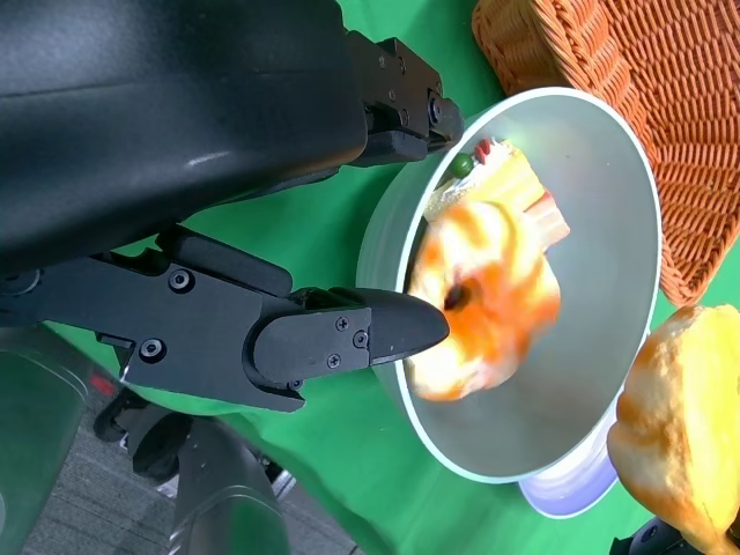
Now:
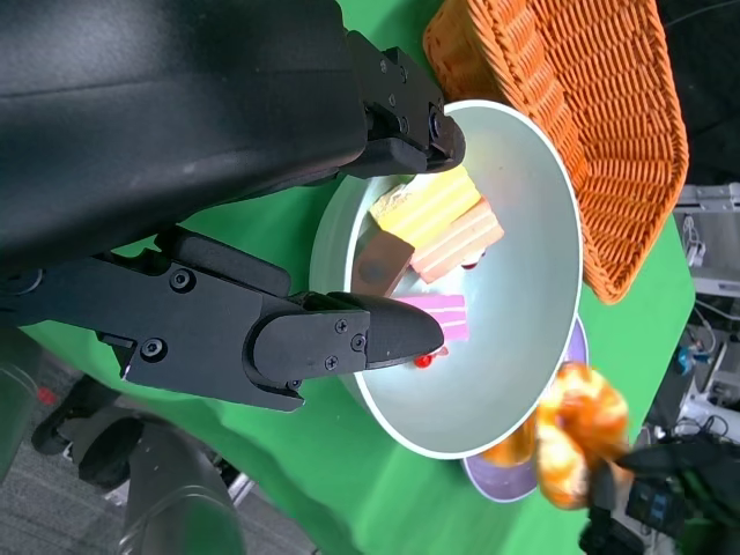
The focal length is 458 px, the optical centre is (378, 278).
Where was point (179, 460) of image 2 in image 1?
[226, 458]
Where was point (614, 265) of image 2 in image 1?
[688, 263]
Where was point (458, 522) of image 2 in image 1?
[509, 535]
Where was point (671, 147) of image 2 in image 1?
out of view
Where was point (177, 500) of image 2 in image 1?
[223, 500]
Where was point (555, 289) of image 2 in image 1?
[622, 293]
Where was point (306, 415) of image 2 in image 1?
[349, 427]
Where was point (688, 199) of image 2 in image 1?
out of view
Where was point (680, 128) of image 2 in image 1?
out of view
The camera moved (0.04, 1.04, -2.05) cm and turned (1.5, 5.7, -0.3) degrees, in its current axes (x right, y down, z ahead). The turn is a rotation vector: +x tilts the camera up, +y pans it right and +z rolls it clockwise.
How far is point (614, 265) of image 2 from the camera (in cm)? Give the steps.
In image 1: (688, 263)
Lens distortion: small
Corrected for the turn = (688, 263) rotated by (-1.5, -5.7, 0.3) degrees = (625, 277)
Shift in y = 277 - 265 = 12 px
Pixels from centre = 277 - 278 = -1 px
Depth = (focal length * move down - pixels from centre * move ahead) / shift = (458 * 1.04 - (-1) * (-2.05)) / 12 = (476.32 - 2.05) / 12 = 474.27 / 12 = 39.5 cm
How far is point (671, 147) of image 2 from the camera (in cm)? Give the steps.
In image 1: out of view, so can't triangulate
Depth by eye ~ 42.5 cm
